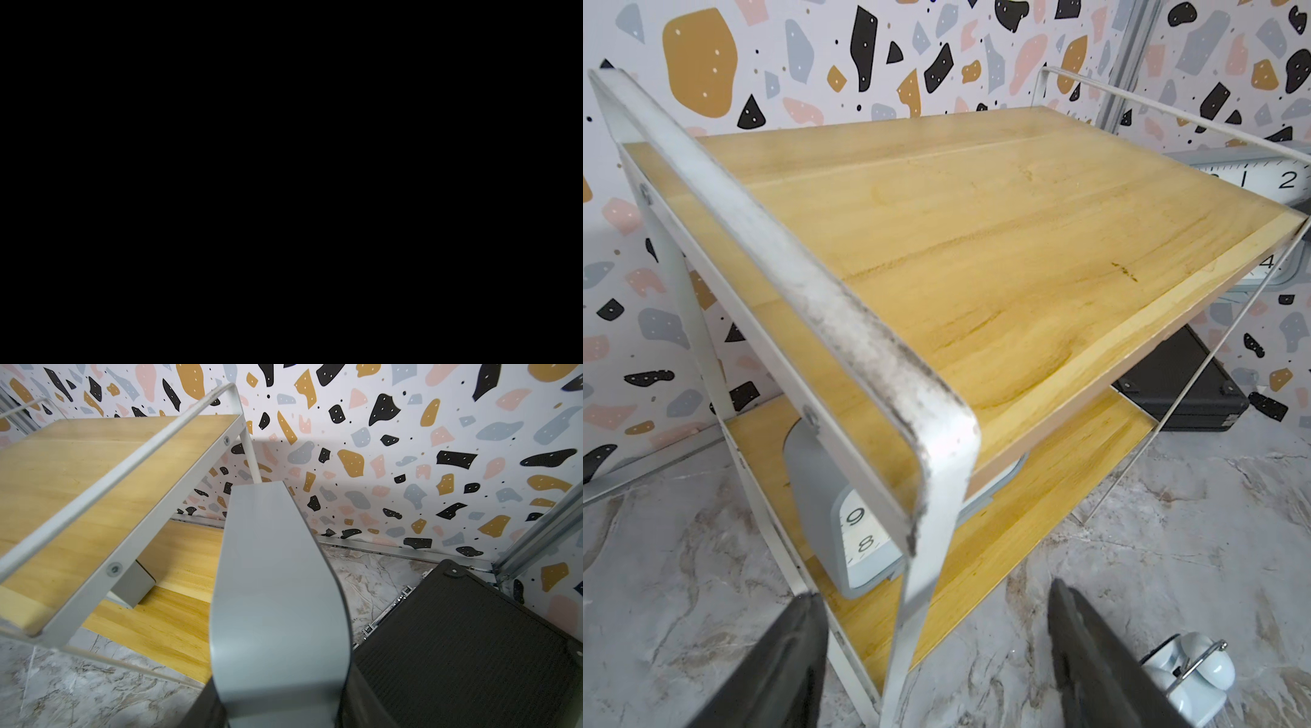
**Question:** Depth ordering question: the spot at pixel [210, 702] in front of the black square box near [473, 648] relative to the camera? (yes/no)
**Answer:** yes

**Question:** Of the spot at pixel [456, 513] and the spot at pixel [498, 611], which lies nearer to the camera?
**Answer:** the spot at pixel [498, 611]

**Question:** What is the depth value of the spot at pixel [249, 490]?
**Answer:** 140 millimeters

